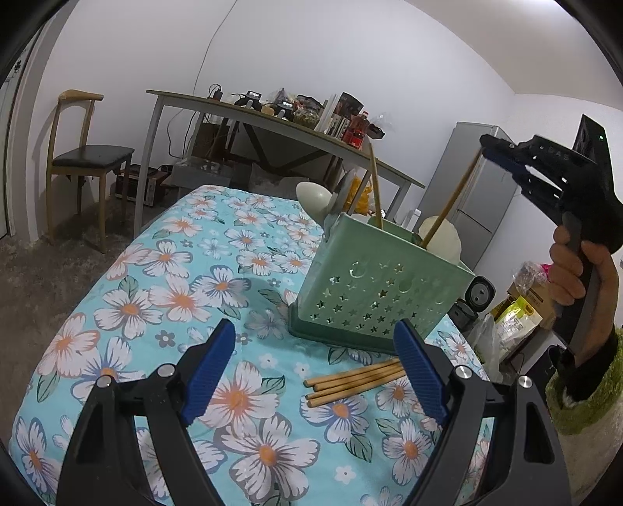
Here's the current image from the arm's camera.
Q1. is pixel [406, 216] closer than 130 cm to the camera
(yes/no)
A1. No

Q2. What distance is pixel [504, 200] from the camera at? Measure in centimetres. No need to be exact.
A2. 161

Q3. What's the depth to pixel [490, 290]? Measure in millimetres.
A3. 1416

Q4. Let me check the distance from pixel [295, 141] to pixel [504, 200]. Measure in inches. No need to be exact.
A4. 75

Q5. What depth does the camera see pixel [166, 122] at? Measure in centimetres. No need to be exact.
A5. 145

